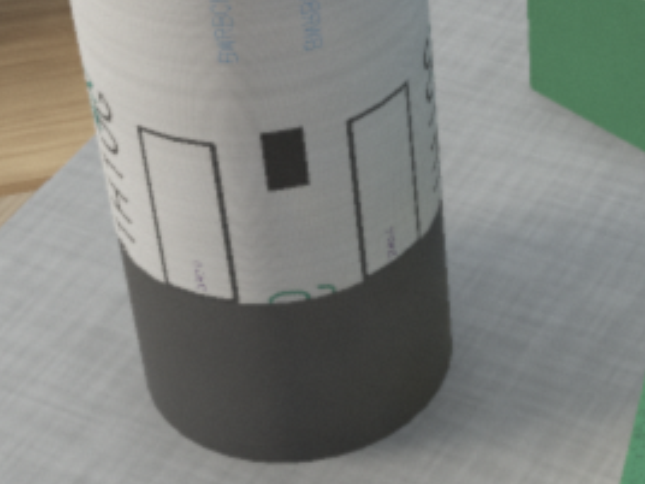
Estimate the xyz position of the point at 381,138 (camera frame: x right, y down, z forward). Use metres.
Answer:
(0.010, -0.017, 0.369)

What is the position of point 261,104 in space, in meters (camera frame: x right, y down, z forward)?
(-0.010, -0.022, 0.355)

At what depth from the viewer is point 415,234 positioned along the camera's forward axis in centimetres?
38.9

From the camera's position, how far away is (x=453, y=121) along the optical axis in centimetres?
48.2

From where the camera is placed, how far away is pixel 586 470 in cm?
40.0

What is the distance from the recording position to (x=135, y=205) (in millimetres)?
381

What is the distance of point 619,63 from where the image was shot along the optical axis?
0.459m

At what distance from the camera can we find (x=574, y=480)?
0.398m

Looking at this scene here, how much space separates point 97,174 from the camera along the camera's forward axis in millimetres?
479

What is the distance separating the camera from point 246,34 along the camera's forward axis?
346 millimetres

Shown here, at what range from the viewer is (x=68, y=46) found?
170.4cm
